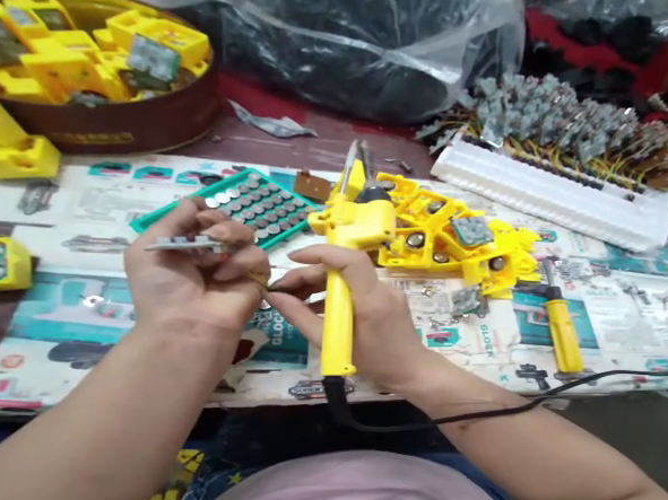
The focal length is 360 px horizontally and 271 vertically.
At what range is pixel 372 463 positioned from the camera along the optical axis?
29.8 cm

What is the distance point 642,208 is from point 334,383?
0.455 meters

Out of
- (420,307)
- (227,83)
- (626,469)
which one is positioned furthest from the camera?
(227,83)

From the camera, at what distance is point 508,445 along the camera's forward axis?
0.609ft

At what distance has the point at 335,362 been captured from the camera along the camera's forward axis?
178mm

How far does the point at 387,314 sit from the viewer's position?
0.199m

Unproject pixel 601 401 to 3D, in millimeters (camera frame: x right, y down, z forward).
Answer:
(777, 576, 842)

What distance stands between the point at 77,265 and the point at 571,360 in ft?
1.396

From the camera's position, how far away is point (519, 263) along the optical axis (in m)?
0.342

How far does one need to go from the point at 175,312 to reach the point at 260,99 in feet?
1.264

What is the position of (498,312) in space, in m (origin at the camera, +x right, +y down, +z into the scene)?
(0.156, 0.077, 0.311)

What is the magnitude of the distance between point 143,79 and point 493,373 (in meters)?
0.476

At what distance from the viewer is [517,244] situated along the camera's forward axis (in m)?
0.355

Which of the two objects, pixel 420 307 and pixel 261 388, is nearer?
pixel 261 388

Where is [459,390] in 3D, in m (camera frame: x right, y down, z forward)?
(0.080, 0.117, 0.201)

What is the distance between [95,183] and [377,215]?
28.1 cm

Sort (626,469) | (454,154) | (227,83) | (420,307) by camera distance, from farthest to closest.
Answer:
(227,83) → (454,154) → (420,307) → (626,469)

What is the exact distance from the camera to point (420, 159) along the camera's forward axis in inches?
17.57

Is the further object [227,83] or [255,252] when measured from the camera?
[227,83]

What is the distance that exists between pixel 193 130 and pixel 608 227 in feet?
1.506

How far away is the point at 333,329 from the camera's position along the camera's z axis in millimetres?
192

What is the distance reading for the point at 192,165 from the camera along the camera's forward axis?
0.404 meters
